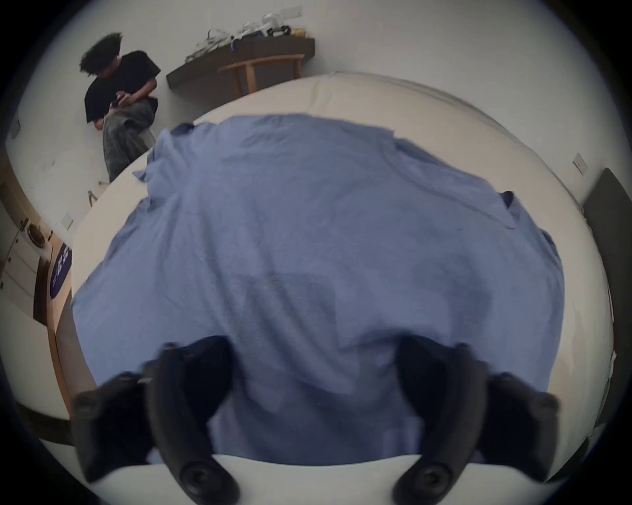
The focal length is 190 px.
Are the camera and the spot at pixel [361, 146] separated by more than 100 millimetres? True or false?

true

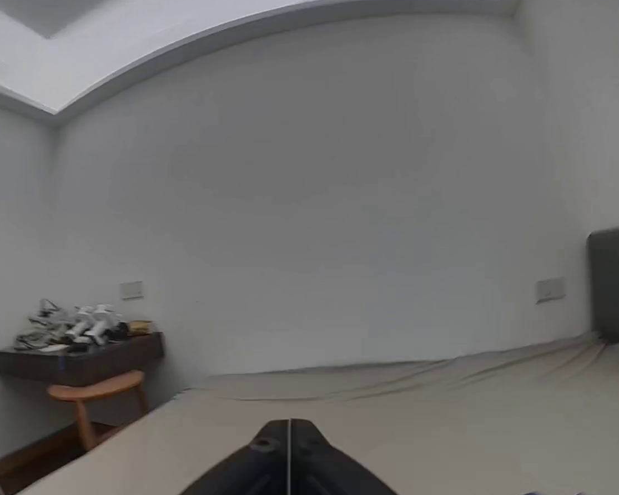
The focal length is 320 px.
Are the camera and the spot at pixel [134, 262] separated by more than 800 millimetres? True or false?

true

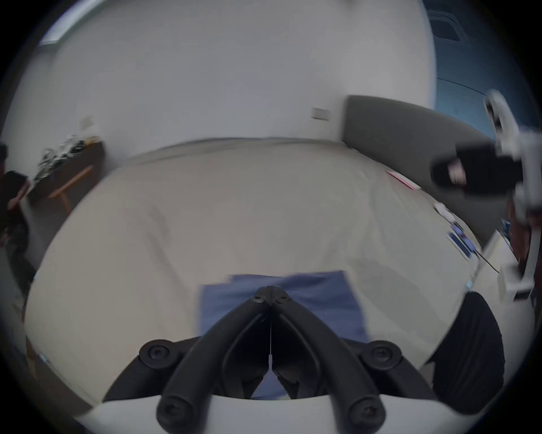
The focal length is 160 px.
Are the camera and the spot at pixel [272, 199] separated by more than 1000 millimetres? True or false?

false

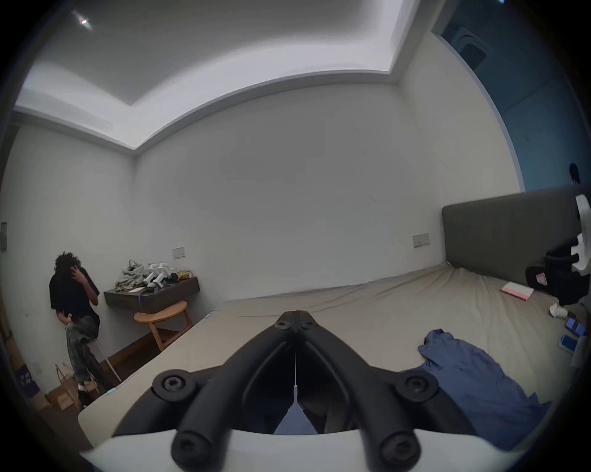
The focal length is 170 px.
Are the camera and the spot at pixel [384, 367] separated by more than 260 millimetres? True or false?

true

